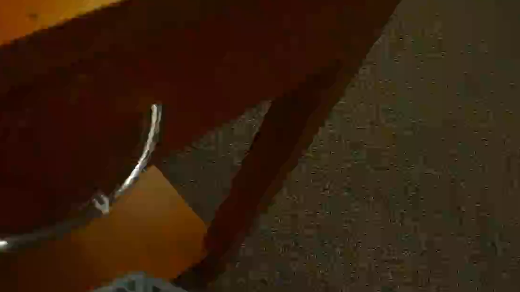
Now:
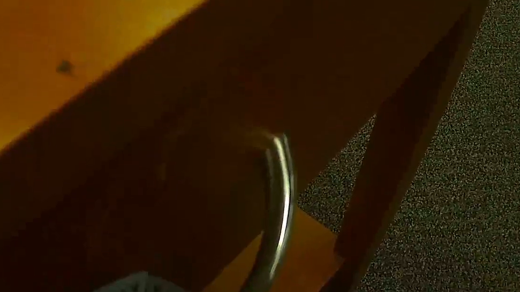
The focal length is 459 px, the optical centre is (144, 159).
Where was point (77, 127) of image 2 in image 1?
[32, 48]
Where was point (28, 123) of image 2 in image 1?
[7, 37]
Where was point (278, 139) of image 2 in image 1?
[155, 105]
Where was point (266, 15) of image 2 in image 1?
[157, 18]
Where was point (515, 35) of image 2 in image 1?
[410, 102]
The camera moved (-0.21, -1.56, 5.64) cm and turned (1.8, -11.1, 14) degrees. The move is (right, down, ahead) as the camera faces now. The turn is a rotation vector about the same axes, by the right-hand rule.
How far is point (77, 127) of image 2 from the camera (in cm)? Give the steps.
Match in image 1: (32, 48)
Lens distortion: small
With the camera's turn undone = (32, 48) rotated by (-1.8, 11.1, -14) degrees = (102, 85)
Parallax in y = 85 - 127 = -42 px
Pixels from centre = 85 - 159 = -74 px
Depth = (focal length · move down - pixels from centre · move ahead) / parallax = (459 · (-1.56) - (-74) · 5.64) / (-42) = (-716.04 - (-417.36)) / (-42) = -298.68 / (-42) = 7.1 cm
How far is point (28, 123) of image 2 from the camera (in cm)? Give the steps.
Match in image 1: (7, 37)
Lens distortion: small
With the camera's turn undone = (7, 37) rotated by (-1.8, 11.1, -14) degrees = (77, 81)
Parallax in x = 77 - 28 = 49 px
Pixels from centre = 77 - 144 = -67 px
Depth = (focal length · move right - pixels from centre · move ahead) / parallax = (459 · (-0.21) - (-67) · 5.64) / 49 = (-96.39 - (-377.88)) / 49 = 281.49 / 49 = 5.7 cm
